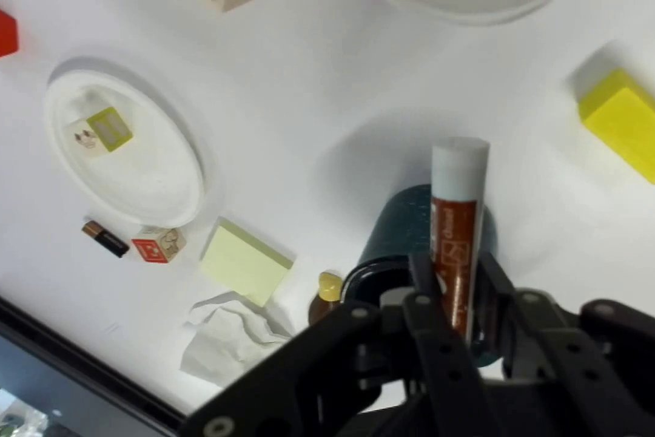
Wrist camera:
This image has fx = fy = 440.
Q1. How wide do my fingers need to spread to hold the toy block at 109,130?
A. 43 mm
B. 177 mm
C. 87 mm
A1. A

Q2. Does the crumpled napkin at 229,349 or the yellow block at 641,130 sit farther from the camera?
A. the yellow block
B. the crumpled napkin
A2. B

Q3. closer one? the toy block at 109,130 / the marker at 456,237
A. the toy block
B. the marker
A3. B

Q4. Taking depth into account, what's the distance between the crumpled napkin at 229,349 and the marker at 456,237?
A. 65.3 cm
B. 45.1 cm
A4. B

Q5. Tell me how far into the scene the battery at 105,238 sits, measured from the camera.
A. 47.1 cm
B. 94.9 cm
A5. A

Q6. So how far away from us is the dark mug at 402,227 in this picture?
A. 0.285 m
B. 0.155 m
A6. A

